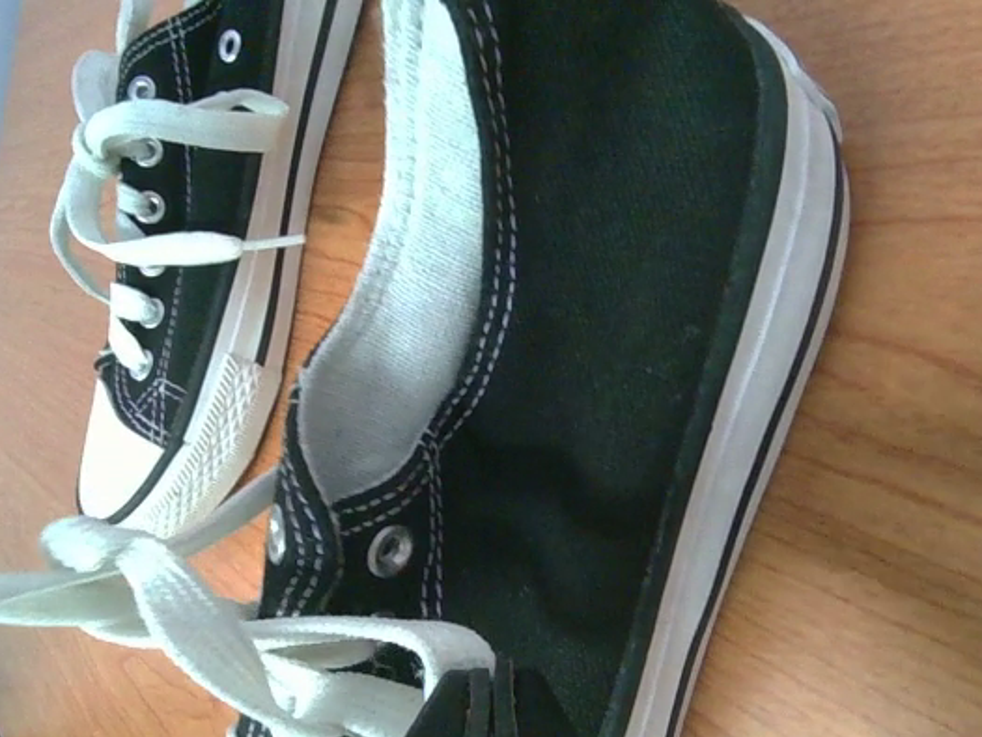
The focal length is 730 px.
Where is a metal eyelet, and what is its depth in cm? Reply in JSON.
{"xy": [392, 549], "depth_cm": 12.6}
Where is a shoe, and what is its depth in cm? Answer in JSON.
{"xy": [206, 112], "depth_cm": 19.4}
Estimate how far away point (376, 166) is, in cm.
21.7
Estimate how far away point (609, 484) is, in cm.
11.4
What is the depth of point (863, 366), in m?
0.117
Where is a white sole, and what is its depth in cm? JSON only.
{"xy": [794, 293], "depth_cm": 10.8}
